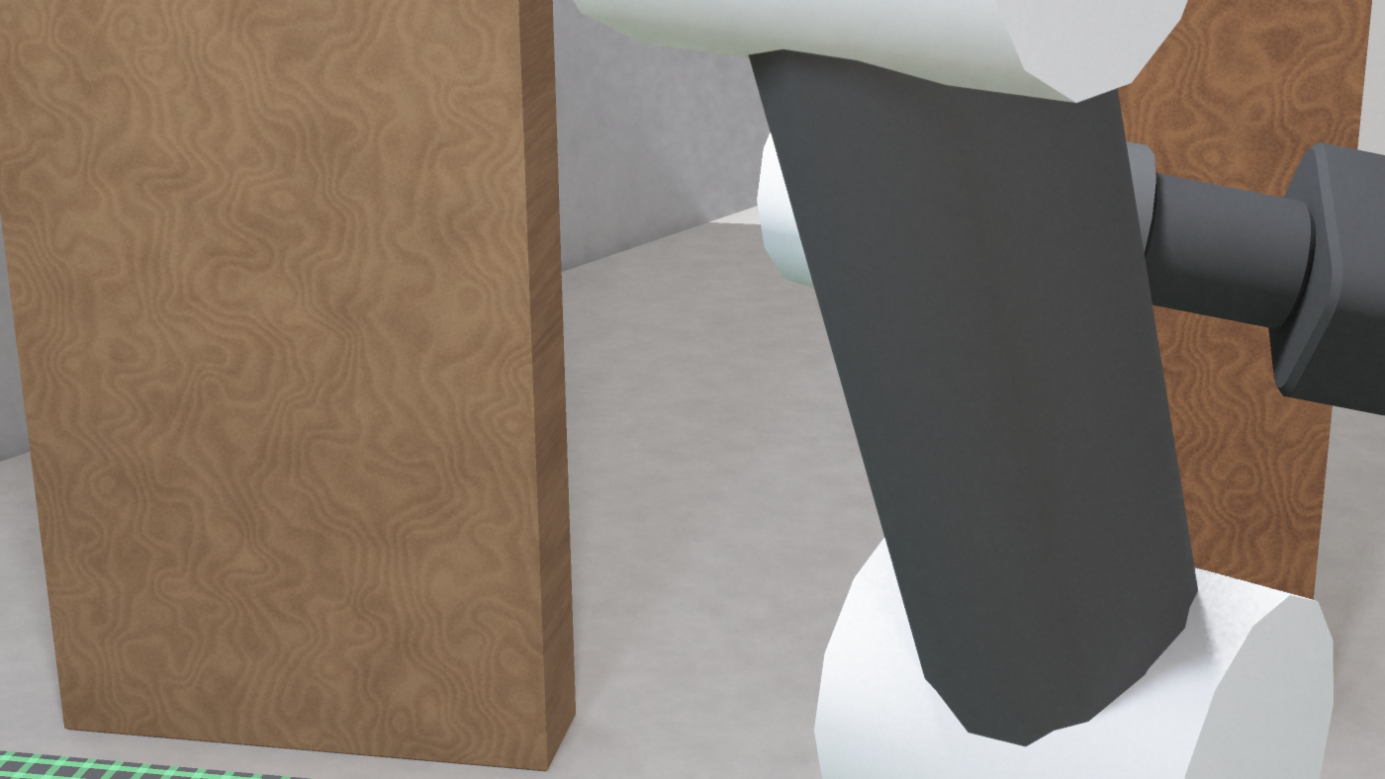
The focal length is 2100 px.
pixel (790,312)-pixel (866,22) closer to camera = pixel (866,22)
pixel (790,312) / pixel (866,22) distance = 3.664m
deeper object, pixel (177,116) vs pixel (843,213) = pixel (177,116)
3D dist pixel (1327,401) to pixel (218,461) = 1.762m
pixel (1309,304) distance from viewpoint = 0.697m
